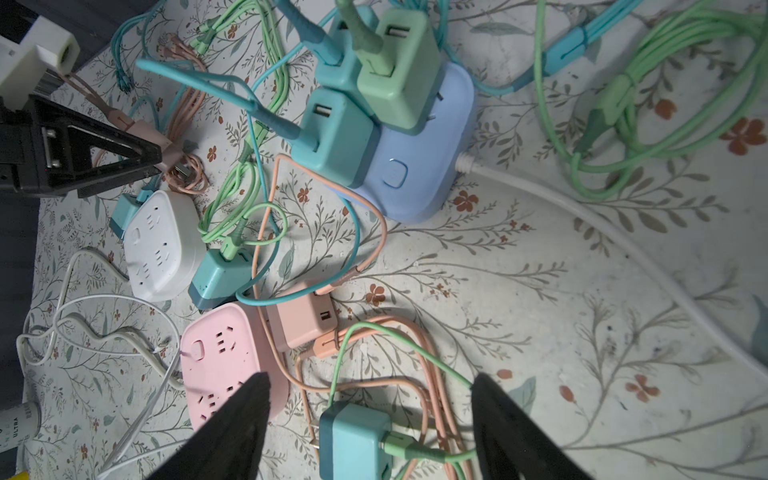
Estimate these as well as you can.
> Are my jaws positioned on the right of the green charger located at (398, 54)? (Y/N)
N
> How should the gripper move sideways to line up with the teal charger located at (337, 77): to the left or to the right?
left
